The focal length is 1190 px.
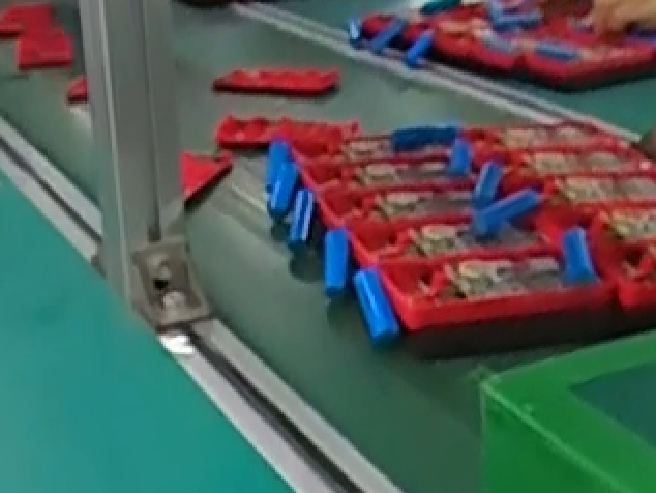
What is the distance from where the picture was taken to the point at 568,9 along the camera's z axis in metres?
1.244

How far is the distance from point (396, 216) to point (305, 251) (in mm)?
63

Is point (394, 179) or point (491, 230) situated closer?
point (491, 230)

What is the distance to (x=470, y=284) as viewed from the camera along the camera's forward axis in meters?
0.659

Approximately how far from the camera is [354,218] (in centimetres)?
74.9

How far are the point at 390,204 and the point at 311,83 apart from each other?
1.176 feet

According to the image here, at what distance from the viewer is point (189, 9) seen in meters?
1.521

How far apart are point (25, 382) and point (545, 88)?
2.061 feet

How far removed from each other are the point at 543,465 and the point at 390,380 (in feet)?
0.900

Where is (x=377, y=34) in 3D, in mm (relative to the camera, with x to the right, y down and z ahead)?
(50, -214, 1204)

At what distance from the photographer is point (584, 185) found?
2.607 ft

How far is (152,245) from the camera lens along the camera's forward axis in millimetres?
673

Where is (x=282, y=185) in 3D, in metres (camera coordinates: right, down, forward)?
(-0.030, -0.041, 0.797)

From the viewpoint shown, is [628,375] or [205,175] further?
[205,175]

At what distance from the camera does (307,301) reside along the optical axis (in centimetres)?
70.0

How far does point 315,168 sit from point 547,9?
1.610ft

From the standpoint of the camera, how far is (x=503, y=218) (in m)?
0.734

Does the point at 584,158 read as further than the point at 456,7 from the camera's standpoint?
No

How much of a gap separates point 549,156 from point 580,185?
2.21 inches

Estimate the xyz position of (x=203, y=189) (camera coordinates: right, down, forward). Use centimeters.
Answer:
(-8.9, -4.1, 85.5)

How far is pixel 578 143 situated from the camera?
873 mm

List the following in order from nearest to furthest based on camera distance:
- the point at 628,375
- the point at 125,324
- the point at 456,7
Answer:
the point at 628,375
the point at 125,324
the point at 456,7

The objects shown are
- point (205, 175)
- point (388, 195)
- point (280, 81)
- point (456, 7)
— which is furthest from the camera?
point (456, 7)
